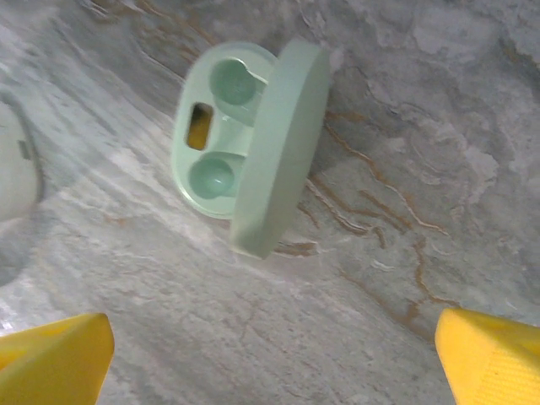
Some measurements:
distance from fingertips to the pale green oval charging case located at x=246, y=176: 4.6cm
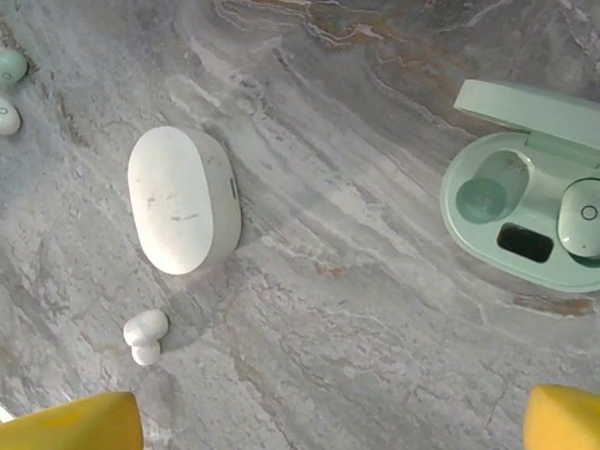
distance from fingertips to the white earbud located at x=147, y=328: 16.4cm
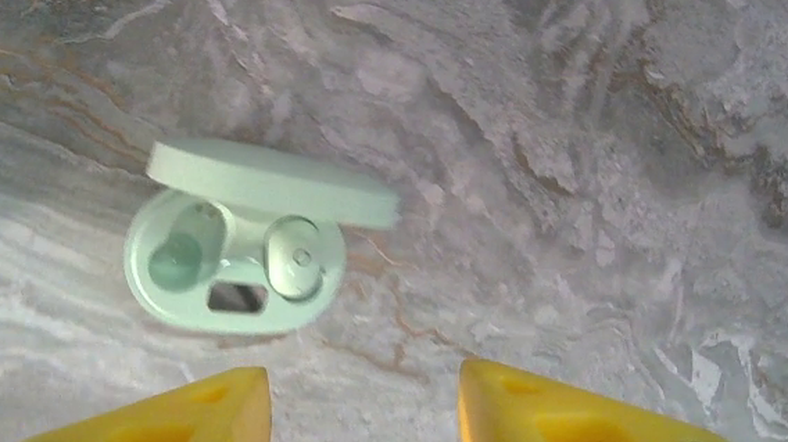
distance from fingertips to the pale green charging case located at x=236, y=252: 6.3cm
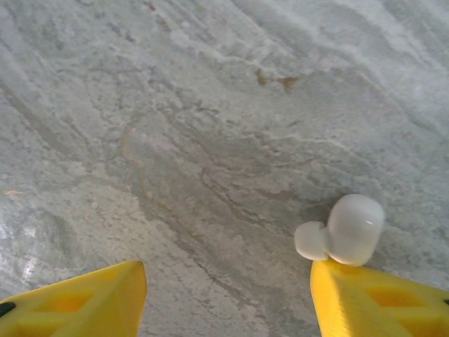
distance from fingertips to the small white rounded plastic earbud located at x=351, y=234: 4.2cm
